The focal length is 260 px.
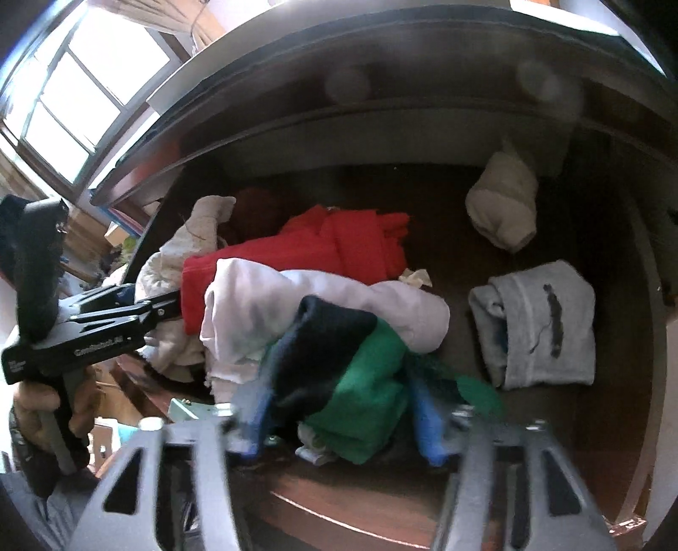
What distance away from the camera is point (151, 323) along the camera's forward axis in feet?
0.45

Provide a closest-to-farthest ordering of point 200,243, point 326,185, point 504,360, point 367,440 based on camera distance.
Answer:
point 367,440
point 504,360
point 200,243
point 326,185

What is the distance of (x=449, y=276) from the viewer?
168 mm

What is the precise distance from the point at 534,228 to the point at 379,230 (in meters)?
0.11

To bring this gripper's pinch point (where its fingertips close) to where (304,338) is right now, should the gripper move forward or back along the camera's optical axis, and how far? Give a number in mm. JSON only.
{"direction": "back", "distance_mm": 38}

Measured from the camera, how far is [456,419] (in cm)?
7.0

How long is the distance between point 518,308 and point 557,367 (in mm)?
45

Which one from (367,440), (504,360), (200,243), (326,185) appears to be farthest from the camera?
(326,185)

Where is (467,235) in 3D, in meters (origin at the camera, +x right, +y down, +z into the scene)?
(0.094, -0.043, 0.176)

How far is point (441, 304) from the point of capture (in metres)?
0.14

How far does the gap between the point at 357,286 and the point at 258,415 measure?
3.12 inches

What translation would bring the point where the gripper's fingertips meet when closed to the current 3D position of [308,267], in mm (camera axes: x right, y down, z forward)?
(-20, -51, 23)

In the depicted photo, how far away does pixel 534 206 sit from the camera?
14.1 cm

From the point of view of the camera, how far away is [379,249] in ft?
0.51

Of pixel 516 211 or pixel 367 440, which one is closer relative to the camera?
pixel 367 440

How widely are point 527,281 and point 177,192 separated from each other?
343 mm

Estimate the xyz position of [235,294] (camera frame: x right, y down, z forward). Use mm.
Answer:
(-47, 1, 111)

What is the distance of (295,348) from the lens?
0.09 m

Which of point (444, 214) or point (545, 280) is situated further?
point (444, 214)

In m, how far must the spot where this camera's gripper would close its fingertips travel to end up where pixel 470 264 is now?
0.11

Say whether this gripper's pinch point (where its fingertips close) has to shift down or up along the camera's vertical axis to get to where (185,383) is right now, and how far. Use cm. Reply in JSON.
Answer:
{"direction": "down", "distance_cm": 3.8}

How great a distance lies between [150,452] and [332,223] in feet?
0.51

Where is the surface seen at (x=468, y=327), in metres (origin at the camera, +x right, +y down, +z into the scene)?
(0.081, 0.022, 0.152)

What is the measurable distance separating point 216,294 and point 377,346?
75mm

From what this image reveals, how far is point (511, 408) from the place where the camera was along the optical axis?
0.409 ft

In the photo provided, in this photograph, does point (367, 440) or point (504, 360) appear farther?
point (504, 360)

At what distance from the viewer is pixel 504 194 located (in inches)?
5.68
